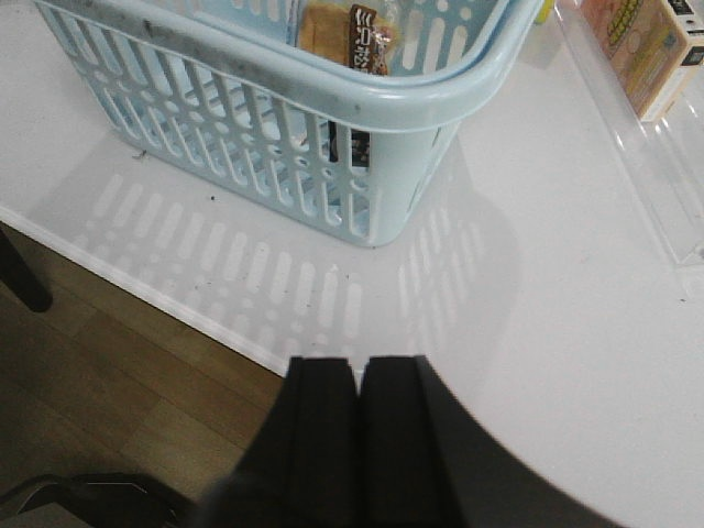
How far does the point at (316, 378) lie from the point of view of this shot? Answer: 10.5 cm
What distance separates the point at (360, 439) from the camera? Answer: 8.7 cm
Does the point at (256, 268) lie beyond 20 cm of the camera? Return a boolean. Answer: true
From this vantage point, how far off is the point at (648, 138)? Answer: 47.2 cm
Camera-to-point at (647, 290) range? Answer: 39.5 cm
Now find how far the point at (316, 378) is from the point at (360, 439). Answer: 2.0 cm
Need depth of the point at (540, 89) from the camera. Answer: 50.0 cm
